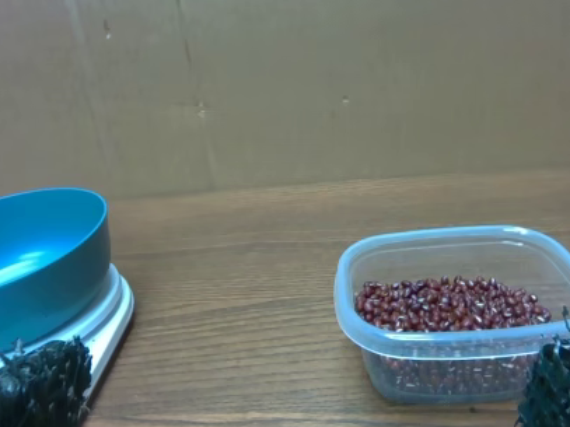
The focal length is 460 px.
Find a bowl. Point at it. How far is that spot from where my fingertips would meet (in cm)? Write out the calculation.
Where the fingertips would meet: pixel (312, 367), depth ≈ 9.5 cm
Bowl: pixel (454, 367), depth ≈ 26.3 cm
Ahead = object depth − fingertip depth = 26.3 − 9.5 = 16.8 cm
Right of the fingertips ≈ 8.2 cm
Down from the fingertips ≈ 6.3 cm
Straight-line distance = √(ahead² + right² + down²) = √(16.8² + 8.2² + 6.3²) = 19.7 cm
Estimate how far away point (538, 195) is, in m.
0.540
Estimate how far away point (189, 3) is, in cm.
54.7
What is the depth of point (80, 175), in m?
0.651
